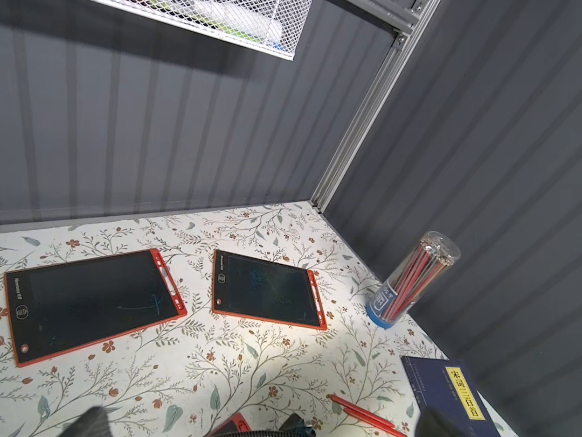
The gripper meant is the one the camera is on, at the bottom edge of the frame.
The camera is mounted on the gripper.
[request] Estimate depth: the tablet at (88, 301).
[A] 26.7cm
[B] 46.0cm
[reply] [B]
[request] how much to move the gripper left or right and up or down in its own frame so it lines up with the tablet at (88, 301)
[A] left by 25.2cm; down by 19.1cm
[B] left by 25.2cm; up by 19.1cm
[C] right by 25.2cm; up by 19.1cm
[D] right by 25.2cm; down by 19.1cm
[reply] [A]
